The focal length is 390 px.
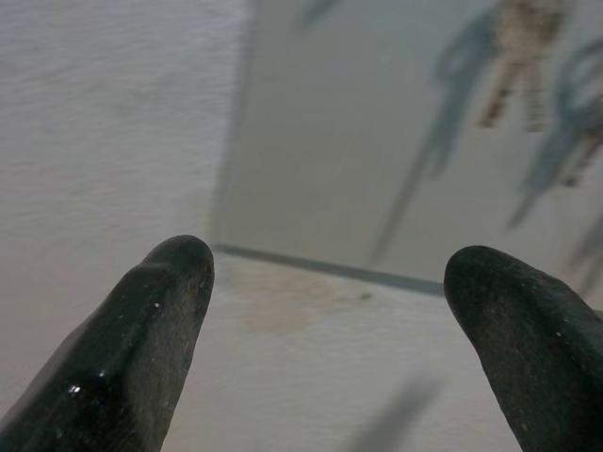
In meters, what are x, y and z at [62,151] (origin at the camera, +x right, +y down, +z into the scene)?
(-0.118, -0.038, 0.183)

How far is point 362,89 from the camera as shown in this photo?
0.573 ft

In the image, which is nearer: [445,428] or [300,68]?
[300,68]

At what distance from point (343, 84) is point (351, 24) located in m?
0.025

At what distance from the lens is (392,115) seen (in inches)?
7.09

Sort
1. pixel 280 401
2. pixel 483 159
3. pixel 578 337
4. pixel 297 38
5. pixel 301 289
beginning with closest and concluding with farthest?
1. pixel 578 337
2. pixel 297 38
3. pixel 483 159
4. pixel 301 289
5. pixel 280 401

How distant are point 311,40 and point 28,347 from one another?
0.241 meters

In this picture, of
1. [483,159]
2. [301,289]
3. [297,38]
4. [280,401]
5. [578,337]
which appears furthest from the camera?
[280,401]

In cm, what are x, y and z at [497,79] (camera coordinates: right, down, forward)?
(8.7, -6.9, 17.3)

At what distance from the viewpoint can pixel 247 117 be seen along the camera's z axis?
0.587 ft

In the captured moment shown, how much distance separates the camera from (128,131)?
0.180 meters

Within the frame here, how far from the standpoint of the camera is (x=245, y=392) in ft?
0.845

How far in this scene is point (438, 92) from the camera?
0.176 meters

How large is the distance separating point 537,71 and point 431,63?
0.161 feet

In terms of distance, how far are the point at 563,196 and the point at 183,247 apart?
0.664ft

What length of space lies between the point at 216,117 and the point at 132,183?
2.18 inches

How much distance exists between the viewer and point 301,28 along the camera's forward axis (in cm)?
16.3

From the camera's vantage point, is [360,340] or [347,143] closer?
[347,143]

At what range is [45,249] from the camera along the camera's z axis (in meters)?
0.205

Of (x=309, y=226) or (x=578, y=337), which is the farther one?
(x=309, y=226)

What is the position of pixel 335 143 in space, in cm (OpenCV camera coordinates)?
(1.4, -4.2, 18.5)

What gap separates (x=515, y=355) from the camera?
74 mm

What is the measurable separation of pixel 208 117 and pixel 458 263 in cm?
13.3
